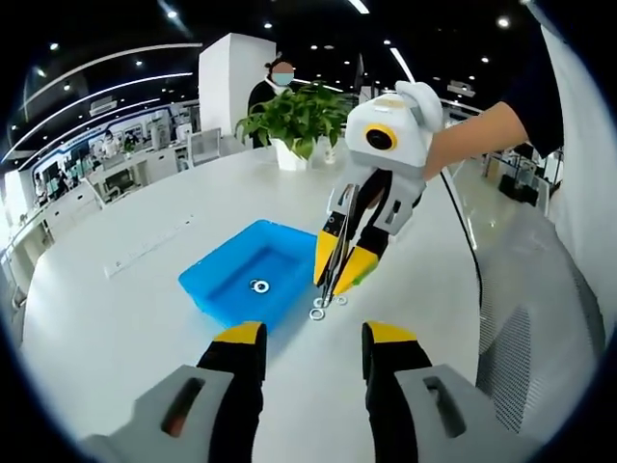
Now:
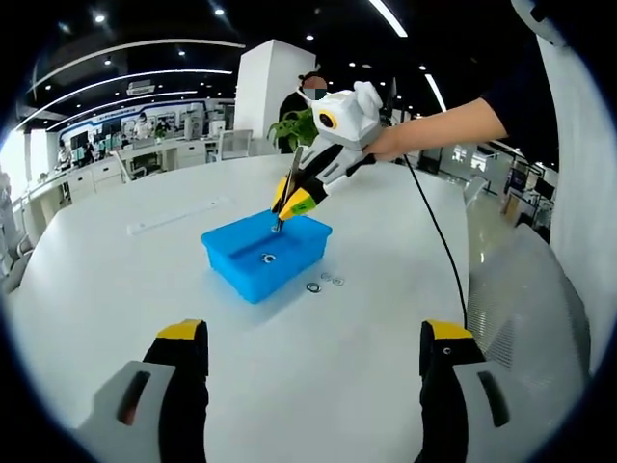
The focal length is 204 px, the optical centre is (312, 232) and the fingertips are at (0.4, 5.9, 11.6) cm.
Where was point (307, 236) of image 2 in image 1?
[298, 253]
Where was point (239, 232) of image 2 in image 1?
[222, 260]
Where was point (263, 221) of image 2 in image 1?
[248, 239]
